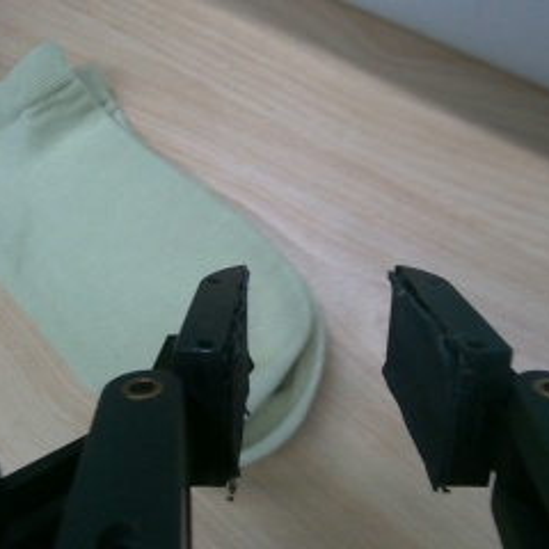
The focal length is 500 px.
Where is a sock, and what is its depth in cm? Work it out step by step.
Position in the image: (44, 195)
Edge pixels: (49, 340), (193, 180)
Span in pixels = √((193 - 49)² + (340 - 180)²) = 215 px
True span ≈ 7.9 cm
Distance from the camera = focal length × true span / span in pixels = 500 × 7.9 / 215 = 18.4 cm
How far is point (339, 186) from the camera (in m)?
0.177
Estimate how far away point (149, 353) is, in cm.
16.8
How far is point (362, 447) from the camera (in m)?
0.147
